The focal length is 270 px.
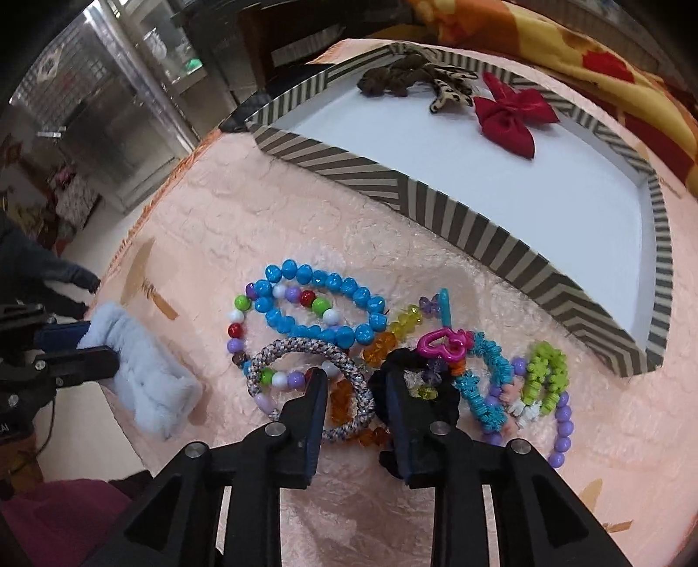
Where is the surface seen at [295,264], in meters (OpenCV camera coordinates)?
(-0.033, -0.027, 0.155)

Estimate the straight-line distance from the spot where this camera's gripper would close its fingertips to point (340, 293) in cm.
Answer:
4.8

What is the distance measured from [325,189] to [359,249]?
0.056 m

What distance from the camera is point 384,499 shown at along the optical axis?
0.108 metres

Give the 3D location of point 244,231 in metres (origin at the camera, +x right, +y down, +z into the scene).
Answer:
(-0.074, -0.054, 0.171)

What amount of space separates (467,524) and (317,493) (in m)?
0.097

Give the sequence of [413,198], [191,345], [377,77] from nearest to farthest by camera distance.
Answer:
[413,198] → [191,345] → [377,77]

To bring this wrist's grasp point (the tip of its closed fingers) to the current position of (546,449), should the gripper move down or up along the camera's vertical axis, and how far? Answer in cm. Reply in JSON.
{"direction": "down", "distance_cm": 3.9}

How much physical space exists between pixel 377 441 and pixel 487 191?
0.164 m

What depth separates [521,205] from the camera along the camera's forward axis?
0.144 m

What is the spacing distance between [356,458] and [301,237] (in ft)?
0.424

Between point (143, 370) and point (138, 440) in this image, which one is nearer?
point (143, 370)

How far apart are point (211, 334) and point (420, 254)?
0.134m

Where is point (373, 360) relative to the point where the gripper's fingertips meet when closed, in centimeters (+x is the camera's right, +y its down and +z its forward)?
(0.9, -1.2, -0.1)

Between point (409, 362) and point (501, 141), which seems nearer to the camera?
point (409, 362)

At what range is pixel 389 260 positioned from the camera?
147mm

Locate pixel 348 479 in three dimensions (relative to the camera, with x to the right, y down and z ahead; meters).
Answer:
(-0.001, 0.085, 0.114)

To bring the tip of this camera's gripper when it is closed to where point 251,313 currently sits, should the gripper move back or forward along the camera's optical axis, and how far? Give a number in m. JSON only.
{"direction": "forward", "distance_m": 0.020}

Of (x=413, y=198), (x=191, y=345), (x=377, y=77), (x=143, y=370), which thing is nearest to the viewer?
(x=143, y=370)

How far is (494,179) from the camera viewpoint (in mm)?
153

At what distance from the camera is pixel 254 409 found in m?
0.132

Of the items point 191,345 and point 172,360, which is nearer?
point 172,360

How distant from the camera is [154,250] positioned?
0.184 meters

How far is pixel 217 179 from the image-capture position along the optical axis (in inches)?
7.72

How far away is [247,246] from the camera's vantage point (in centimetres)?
16.7

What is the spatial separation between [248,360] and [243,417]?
32 mm

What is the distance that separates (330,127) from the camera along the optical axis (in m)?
0.193
